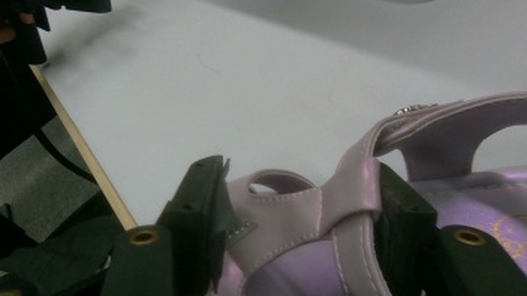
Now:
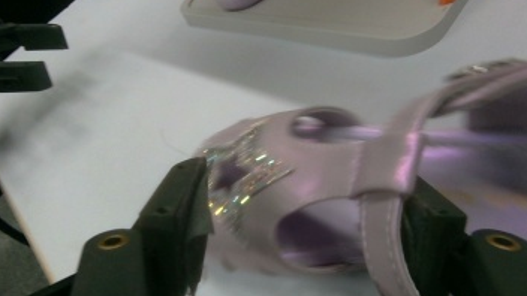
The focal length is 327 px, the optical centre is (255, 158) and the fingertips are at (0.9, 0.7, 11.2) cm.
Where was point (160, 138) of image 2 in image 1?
[198, 60]
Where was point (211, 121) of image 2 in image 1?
[245, 50]
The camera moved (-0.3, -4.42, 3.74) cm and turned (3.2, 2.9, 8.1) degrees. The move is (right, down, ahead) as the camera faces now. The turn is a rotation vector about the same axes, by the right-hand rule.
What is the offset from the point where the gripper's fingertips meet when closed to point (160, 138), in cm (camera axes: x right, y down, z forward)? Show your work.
Same point in image 1: (198, 60)
Lens distortion: small
With the camera's turn undone = (198, 60) rotated by (-3.2, -2.9, -8.1) degrees = (170, 89)
Shift in y = 89 - 138 = -49 px
Pixels from centre = 89 - 158 = -69 px
Depth = (focal length * move down - pixels from centre * move ahead) / shift = (327 * (-4.42) - (-69) * 3.74) / (-49) = (-1445.34 - (-258.06)) / (-49) = -1187.28 / (-49) = 24.2 cm
Right of the camera = (x - centre x) * depth / focal length = (160 - 255) * 24.2 / 327 = -7.0 cm
Down from the camera = (y - centre y) * depth / focal length = (138 - 158) * 24.2 / 327 = -1.5 cm
Offset = (right, down, depth) - fingertips = (-7.0, -1.5, 24.2) - (0.9, 0.7, 11.2) = (-7.9, -2.2, 13.0) cm
Is that point where the fingertips would close? no
